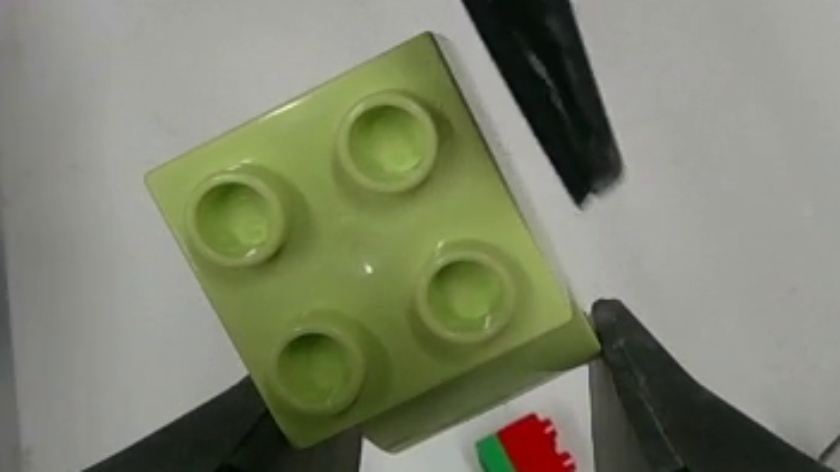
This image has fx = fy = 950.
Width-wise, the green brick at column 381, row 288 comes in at three centimetres.
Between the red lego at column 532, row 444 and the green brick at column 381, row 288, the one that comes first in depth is the green brick.
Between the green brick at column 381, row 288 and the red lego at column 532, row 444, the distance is thirty-one centimetres.
